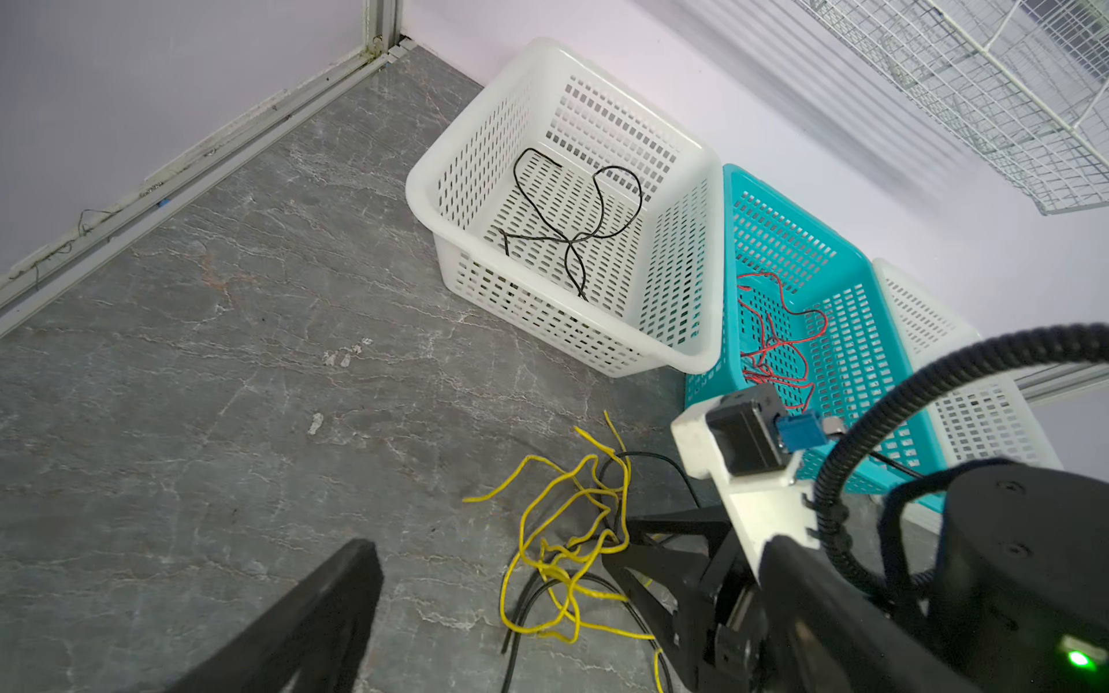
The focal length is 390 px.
Q1. The white basket at (552, 104): how wide?
A1. 265 millimeters

Q2. How distant is the teal basket at (780, 241) from the white basket at (552, 104)?
A2. 358 millimeters

